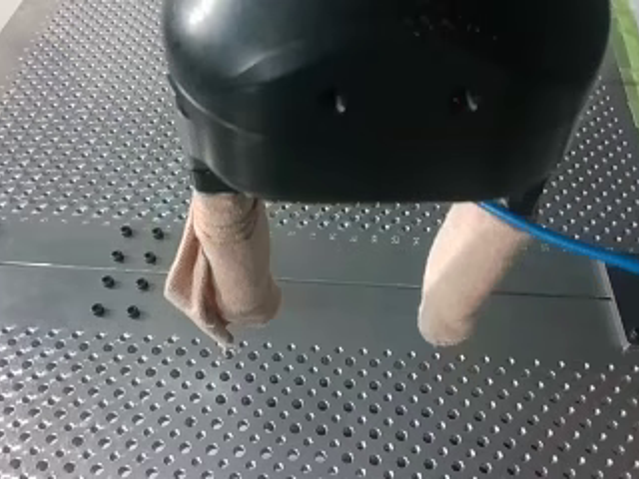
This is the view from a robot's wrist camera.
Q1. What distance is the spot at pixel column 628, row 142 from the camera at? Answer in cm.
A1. 64.2 centimetres.

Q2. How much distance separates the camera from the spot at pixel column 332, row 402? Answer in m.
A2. 0.455 metres.

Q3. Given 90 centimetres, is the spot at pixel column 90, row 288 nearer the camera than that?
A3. Yes.

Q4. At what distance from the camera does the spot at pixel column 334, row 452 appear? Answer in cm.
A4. The depth is 43.5 centimetres.

